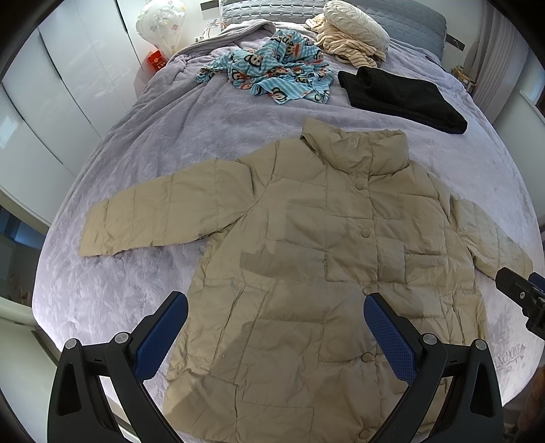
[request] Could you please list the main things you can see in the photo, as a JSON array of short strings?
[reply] ["bed", "bedspread", "jacket", "black folded cloth", "patterned blue cloth", "beige cloth", "white pillow", "headboard", "curtain", "gripper"]
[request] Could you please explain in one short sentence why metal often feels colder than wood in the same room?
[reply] Metal conducts heat away from your skin faster than wood does.
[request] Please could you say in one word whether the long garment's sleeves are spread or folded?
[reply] Spread
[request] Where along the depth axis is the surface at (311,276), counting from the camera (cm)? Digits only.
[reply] 31.4
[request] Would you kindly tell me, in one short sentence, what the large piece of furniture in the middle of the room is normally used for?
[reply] It is normally used for sleeping or resting on.
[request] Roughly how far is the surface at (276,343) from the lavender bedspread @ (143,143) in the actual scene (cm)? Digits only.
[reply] 60.3
